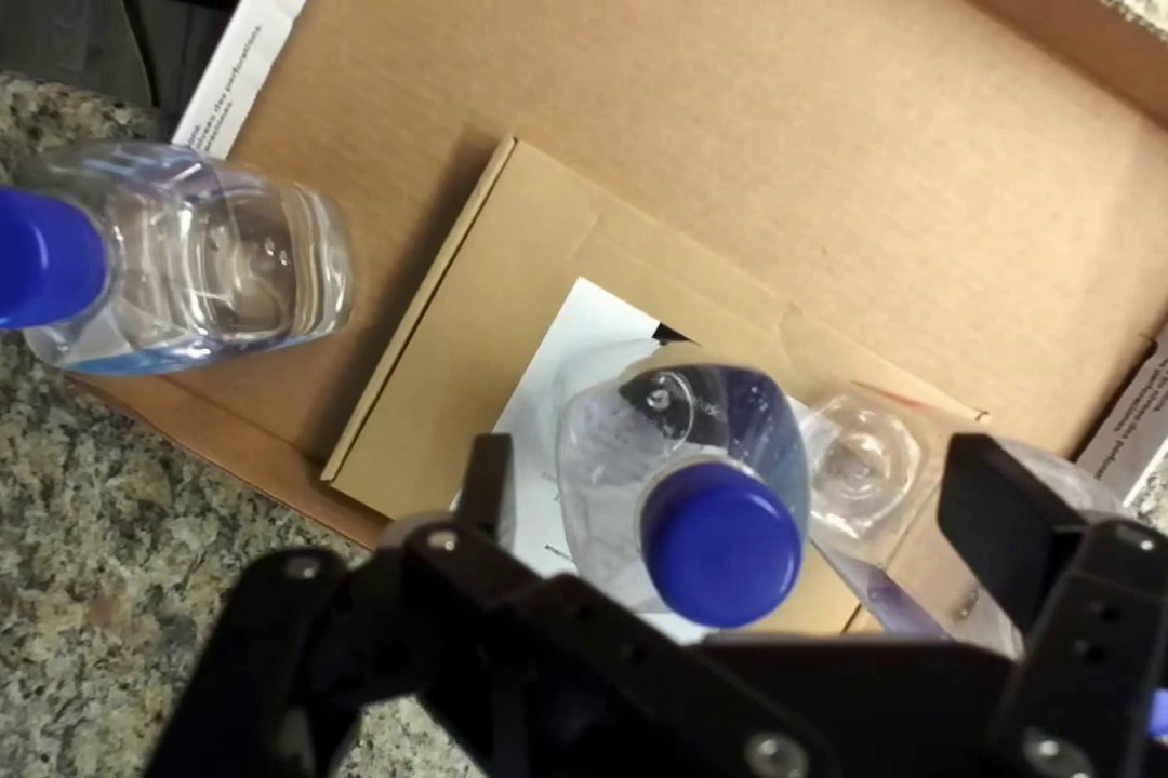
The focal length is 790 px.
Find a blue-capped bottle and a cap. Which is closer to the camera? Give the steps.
Blue-capped bottle: at (160, 260), depth ≈ 20.1 cm
Cap: at (5, 241), depth ≈ 16.7 cm
Compare the depths: 16.7 < 20.1
Closer to the camera: cap
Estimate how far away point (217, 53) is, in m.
0.302
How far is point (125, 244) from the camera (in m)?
0.193
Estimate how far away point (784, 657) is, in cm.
9.5
